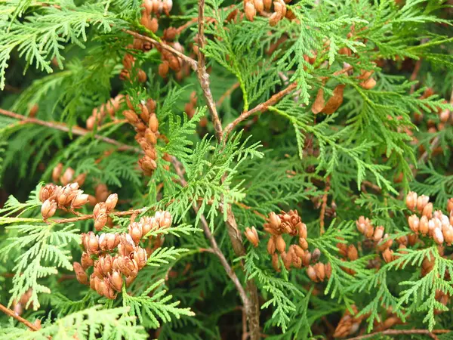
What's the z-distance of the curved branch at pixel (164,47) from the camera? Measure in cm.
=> Roughly 46 cm.
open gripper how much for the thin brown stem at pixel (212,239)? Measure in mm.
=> About 3 mm across.
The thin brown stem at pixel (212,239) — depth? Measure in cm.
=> Its depth is about 48 cm.
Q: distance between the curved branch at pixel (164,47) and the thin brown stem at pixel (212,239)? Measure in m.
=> Estimated: 0.11 m.
